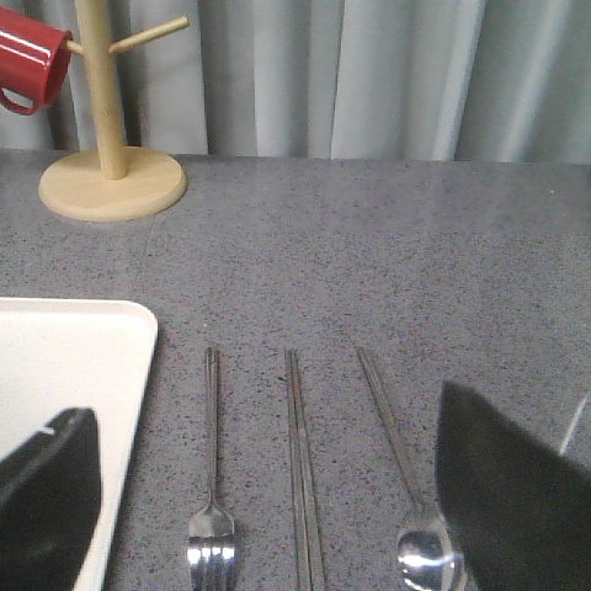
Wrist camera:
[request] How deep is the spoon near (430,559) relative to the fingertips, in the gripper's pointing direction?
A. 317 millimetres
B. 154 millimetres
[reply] B.
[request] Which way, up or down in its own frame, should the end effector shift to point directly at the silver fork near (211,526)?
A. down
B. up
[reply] A.
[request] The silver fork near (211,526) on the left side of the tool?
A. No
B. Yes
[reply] B.
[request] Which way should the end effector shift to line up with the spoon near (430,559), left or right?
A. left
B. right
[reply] B.
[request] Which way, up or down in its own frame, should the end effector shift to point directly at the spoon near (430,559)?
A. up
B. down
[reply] B.
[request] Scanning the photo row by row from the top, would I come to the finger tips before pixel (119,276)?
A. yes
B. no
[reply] B.
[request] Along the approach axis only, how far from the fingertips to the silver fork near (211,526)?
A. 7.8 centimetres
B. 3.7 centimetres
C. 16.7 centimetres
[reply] C.
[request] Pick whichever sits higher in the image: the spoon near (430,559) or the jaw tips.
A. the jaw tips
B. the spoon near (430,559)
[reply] A.
